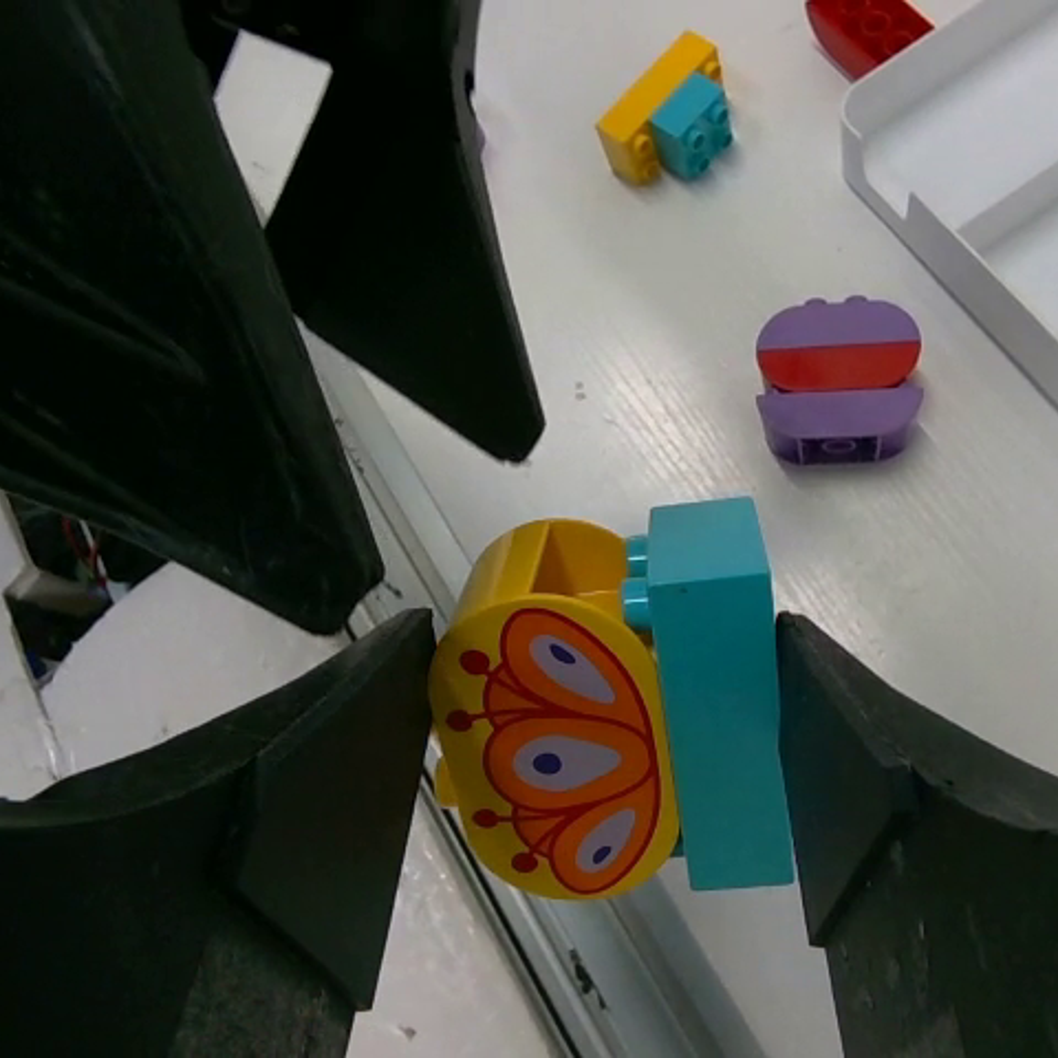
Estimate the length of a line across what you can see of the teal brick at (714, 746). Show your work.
Real size ≈ 6.6 cm
Endpoints: (688, 502), (730, 886)
Apparent size = √((730 - 688)² + (886 - 502)²) = 386 px
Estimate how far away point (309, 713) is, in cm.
9.7
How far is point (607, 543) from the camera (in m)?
0.157
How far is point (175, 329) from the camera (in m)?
0.099
